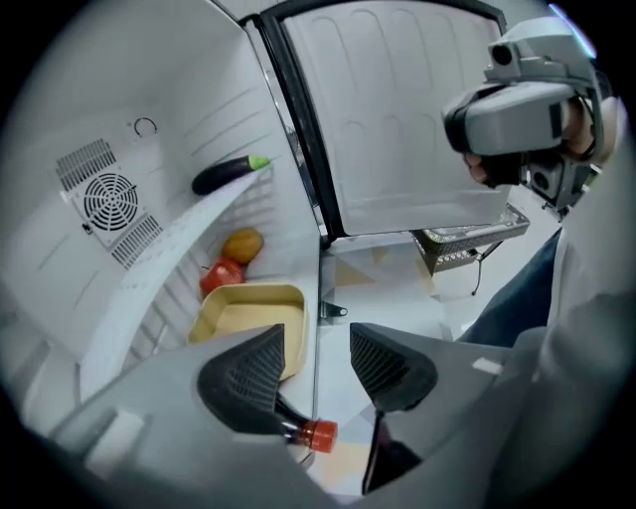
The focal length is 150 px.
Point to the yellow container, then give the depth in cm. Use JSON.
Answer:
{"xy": [246, 316], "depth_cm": 21.7}

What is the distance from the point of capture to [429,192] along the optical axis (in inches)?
9.05

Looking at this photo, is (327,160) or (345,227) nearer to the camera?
(327,160)

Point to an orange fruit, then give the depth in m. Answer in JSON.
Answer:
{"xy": [244, 245], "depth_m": 0.296}

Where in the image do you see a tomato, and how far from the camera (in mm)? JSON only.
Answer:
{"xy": [224, 274], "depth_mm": 230}

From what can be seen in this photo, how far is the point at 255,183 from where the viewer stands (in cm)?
26.0

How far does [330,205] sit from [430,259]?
1.773 feet

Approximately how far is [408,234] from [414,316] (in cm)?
21.0

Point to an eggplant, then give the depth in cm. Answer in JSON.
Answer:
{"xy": [228, 175], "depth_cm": 21.8}

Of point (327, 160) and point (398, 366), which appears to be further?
point (327, 160)

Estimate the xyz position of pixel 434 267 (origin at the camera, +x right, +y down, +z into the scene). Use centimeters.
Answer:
(52.9, 6.8, 57.3)

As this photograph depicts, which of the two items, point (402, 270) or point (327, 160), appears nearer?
point (327, 160)

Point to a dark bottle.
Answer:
[316,433]

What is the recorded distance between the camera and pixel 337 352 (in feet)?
0.676

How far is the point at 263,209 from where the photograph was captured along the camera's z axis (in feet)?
0.982

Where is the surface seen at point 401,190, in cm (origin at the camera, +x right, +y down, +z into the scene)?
(15.5, -11.4, 24.1)

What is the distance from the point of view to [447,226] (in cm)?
23.7

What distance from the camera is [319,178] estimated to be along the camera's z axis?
250 mm

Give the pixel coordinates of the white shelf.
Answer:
(179, 234)

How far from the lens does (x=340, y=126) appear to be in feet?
0.614

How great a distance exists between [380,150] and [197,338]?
16.09 inches

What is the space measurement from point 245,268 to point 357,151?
31.4 cm

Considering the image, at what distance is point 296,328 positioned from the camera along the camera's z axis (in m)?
0.194
